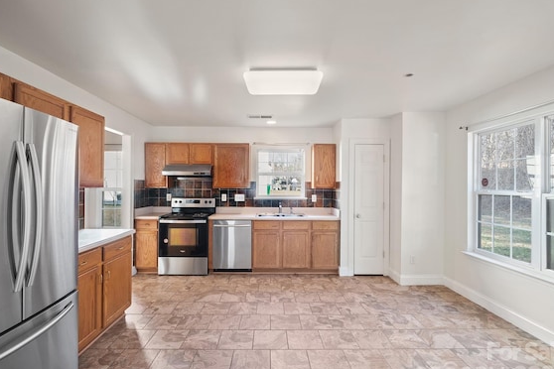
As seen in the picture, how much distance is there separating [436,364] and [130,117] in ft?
15.0

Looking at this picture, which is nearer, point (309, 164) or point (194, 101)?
point (194, 101)

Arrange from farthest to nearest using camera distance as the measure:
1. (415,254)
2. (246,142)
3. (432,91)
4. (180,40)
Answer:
1. (246,142)
2. (415,254)
3. (432,91)
4. (180,40)

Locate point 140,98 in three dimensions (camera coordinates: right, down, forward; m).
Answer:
(-1.61, -1.01, 3.40)

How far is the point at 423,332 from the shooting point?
2.70 meters

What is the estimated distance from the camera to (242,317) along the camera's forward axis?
2977mm

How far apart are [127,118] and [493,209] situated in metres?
4.85

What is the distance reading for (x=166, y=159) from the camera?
15.6 feet

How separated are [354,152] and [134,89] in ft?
10.2

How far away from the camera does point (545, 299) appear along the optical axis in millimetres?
2584

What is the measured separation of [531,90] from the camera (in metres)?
2.72

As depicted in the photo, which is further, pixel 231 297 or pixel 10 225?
pixel 231 297

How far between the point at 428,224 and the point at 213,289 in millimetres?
3069

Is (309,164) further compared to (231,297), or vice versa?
(309,164)

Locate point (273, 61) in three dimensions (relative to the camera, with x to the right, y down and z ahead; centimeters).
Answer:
(-3, -101, 239)

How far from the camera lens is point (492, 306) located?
314cm

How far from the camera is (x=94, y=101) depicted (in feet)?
10.9

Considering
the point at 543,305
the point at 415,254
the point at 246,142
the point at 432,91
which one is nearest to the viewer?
the point at 543,305

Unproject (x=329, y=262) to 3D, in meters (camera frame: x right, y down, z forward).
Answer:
(0.81, 1.22, 4.53)

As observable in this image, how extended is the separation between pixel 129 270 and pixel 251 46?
2.49 m

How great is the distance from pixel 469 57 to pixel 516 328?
8.42 ft

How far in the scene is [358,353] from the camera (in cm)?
234

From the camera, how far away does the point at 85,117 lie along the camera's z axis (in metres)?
2.59
